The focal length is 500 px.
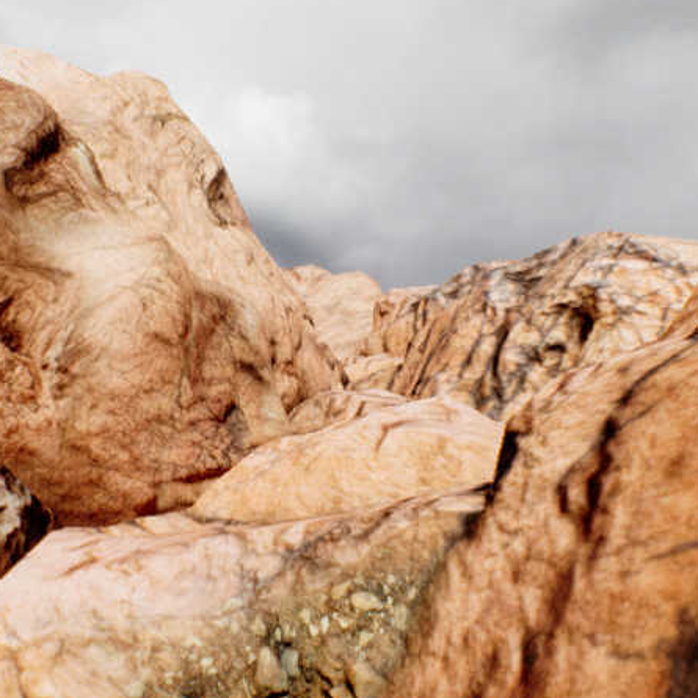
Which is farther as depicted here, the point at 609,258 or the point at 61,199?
the point at 609,258

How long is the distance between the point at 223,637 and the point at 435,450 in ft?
20.0

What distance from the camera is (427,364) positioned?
100 feet

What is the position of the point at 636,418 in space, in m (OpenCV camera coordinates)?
(3.19, 0.78, 6.08)

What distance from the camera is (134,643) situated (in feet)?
24.6

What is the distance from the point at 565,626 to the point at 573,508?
1411 millimetres

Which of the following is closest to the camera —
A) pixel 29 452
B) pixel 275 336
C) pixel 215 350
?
pixel 29 452

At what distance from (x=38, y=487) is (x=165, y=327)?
14.6 ft

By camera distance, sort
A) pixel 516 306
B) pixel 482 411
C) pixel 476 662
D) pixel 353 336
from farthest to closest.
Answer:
pixel 353 336 > pixel 516 306 > pixel 482 411 > pixel 476 662

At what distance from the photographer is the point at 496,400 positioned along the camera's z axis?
24035mm

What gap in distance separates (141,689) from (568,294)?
22453 mm

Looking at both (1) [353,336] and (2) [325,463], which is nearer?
(2) [325,463]

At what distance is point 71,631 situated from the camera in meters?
7.54

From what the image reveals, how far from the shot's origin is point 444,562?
7256mm

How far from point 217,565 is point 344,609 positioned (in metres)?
2.68

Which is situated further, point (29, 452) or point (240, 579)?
point (29, 452)

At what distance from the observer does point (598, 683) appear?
4.20m

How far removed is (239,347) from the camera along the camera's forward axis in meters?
15.0

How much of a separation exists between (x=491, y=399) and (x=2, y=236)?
20443 millimetres

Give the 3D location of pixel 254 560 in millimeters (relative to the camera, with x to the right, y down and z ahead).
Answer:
(-1649, 3638, 8521)

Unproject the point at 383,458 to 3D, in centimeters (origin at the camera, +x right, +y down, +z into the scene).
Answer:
(75, 258, 1201)

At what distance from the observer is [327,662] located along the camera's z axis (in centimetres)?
734

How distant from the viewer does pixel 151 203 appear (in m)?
18.2
